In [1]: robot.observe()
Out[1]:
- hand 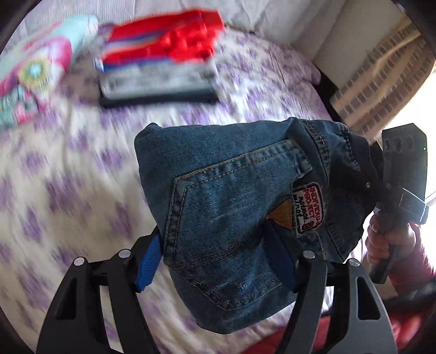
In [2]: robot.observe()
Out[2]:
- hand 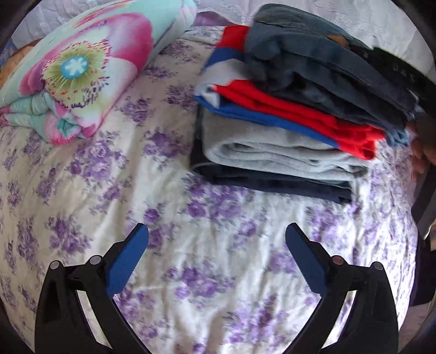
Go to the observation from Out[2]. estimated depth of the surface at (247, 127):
126 millimeters.
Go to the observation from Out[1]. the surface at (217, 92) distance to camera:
397 millimeters.
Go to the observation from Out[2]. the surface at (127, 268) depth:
78 millimeters.
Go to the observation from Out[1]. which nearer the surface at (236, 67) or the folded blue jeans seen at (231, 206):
The folded blue jeans seen at (231, 206).
